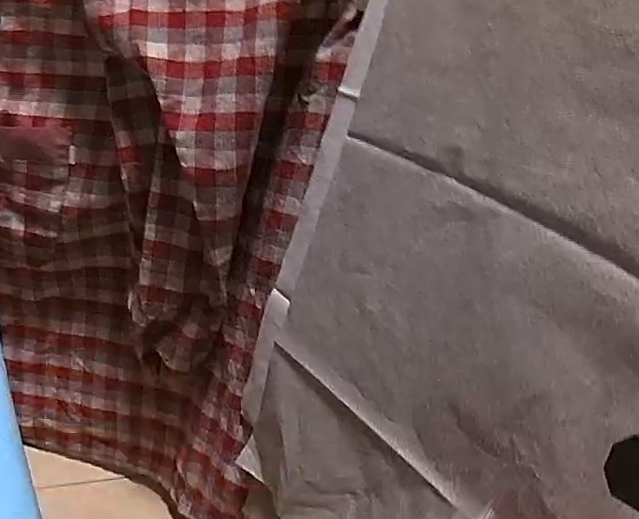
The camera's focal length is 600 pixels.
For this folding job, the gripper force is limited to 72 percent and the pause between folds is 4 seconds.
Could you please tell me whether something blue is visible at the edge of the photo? Yes, at the left edge.
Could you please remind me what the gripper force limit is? 72 percent.
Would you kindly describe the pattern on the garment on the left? It has a checked pattern in red, white and greyish tones.
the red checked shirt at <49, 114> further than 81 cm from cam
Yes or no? no
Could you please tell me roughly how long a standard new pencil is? A standard new pencil is about 19 centimetres long.
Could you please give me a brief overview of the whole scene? A checked shirt with a sleeve and a pocket fills the left side, next to a large piece of plain grey material with crease lines. A bit of pale floor shows at the lower left, along with a blue edge, and a dark object sits at the lower right.
